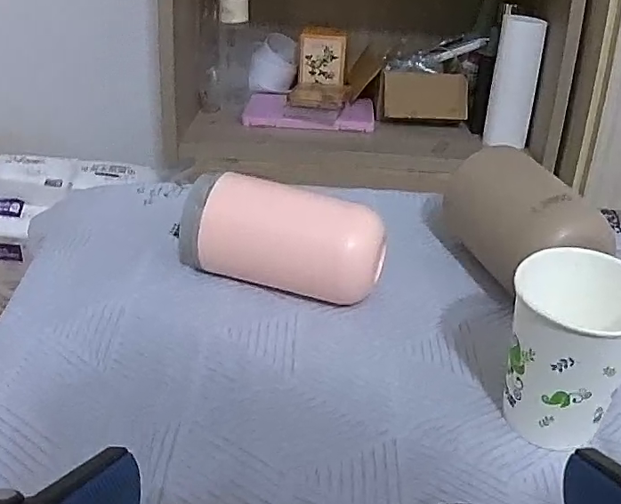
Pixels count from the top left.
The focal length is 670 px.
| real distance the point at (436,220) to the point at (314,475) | 262 millimeters |
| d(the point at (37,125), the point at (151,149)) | 235 millimeters |
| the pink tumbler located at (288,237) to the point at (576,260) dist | 158 millimeters |
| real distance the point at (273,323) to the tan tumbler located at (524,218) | 157 millimeters |
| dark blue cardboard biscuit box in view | No |
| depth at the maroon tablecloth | Not in frame |
